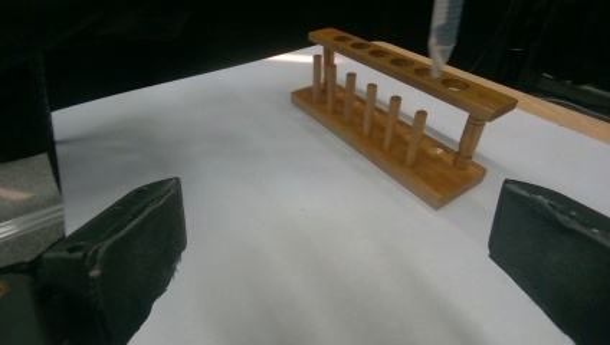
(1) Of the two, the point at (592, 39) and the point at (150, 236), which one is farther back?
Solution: point at (592, 39)
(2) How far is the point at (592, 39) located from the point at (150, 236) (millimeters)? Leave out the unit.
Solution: 2261
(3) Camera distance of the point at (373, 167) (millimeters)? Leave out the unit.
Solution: 315
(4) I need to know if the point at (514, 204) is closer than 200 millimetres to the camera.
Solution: Yes
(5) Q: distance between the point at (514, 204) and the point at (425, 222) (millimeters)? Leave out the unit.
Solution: 189
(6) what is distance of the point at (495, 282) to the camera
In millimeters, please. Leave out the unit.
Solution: 216
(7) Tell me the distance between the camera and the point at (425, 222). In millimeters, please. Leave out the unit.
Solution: 260
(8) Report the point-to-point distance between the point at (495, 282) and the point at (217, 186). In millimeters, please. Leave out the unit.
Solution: 240
